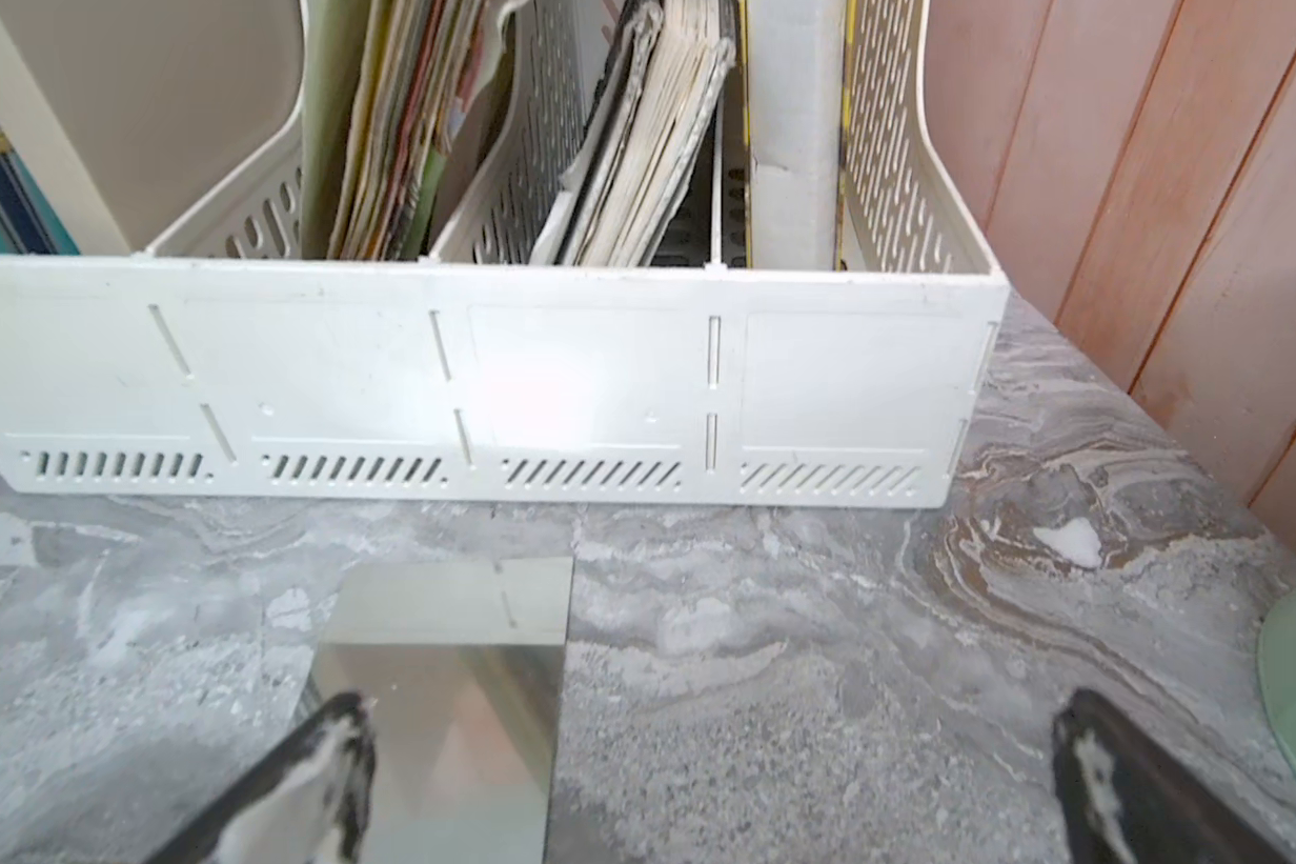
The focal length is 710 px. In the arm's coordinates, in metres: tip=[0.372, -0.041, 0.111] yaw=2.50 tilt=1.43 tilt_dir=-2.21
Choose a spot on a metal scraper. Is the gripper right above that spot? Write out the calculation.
Metal scraper: at (451, 694)
Where the gripper would land: below the image
Error right in the image ≈ -0.081 m
Error up in the image ≈ 0.063 m
Image right, in the arm's axes = (cos(yaw), sin(yaw)) = (cos(2.50), sin(2.50)) = (-0.801, 0.598)
Image up, in the arm's axes = (-sin(yaw), cos(yaw)) = (-0.598, -0.801)
Move = error right × image right + error up × image up = -0.081 × (-0.801, 0.598) + 0.063 × (-0.598, -0.801) = (0.027, -0.099) m
Goal = tip + move = (0.372, -0.041) + (0.027, -0.099) = (0.399, -0.140) m
Length of the move = √(0.027² + (-0.099)²) = 0.103 m
Lined up (within 0.02 m)? 0.103 ≥ 0.02, so no
